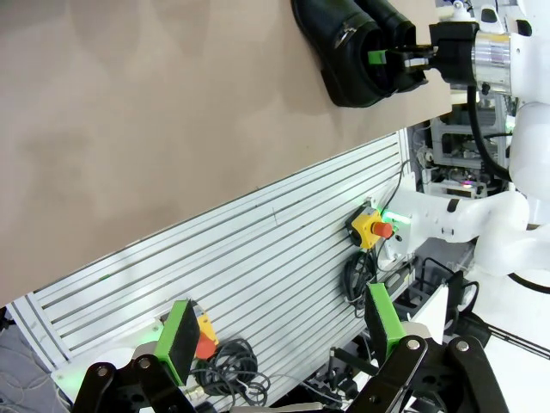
Query: If I drew a straight line from point (165, 126) to point (355, 382), how long would it be in cm?
Result: 81.3 centimeters
Query: Camera distance of point (355, 382) in cm?
Result: 78.1 centimeters
Query: What's the distance to point (84, 82) from the camera position in cm?
Result: 26.9 centimeters
Query: Tell me how far into the scene point (319, 206) sits, measured from the camera. In cm, please.
Result: 71.0 centimeters
Query: Next, the distance between point (236, 117) and the red emergency button located at (375, 229). In cm, please.
Result: 47.8 centimeters
Query: Distance from camera to the red emergency button located at (375, 229) minus distance to point (235, 141): what is it in cm?
Result: 33.6 centimeters
Query: i need the depth for point (236, 117)
In cm, please.
Result: 39.2 centimeters
Query: I'd like the distance from the camera to point (165, 126). In cm, please.
Result: 33.8 centimeters
